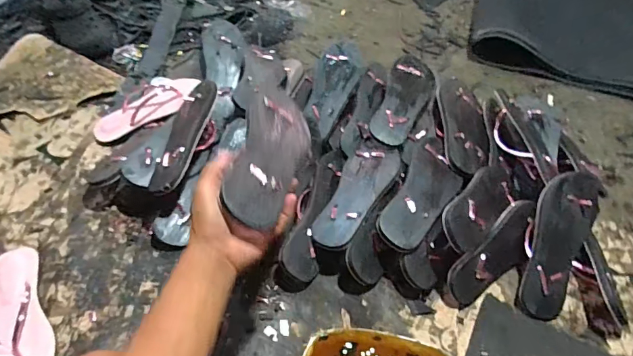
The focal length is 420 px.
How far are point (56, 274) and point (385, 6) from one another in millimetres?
1092

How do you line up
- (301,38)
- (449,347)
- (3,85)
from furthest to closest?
(301,38) → (3,85) → (449,347)

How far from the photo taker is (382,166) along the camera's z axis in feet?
2.418

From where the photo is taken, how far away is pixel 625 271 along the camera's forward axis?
711 millimetres

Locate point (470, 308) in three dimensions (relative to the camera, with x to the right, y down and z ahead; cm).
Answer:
(24.2, 20.6, 66.0)

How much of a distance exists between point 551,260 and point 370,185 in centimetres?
30.2

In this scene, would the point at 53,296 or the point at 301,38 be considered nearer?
the point at 53,296

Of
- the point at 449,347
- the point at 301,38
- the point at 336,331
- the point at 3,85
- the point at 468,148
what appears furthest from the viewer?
the point at 301,38

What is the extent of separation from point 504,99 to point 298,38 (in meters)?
0.566

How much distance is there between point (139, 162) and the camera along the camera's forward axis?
69.6cm

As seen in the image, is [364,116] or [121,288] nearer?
[121,288]

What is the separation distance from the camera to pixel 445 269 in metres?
0.663

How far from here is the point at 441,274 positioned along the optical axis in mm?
666

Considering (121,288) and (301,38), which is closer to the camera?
(121,288)

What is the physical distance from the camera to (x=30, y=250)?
2.182 ft

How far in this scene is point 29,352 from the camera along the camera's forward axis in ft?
1.822

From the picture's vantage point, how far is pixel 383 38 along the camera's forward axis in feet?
3.814

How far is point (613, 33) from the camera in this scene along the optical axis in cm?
127.1

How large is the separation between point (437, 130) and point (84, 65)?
0.767 metres

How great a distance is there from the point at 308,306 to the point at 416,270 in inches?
6.96

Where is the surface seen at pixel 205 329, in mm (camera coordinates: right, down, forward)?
(-97, 133, 370)

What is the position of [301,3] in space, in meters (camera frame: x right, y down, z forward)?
(-0.043, -0.496, 1.191)

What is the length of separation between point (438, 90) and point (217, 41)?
0.472 m
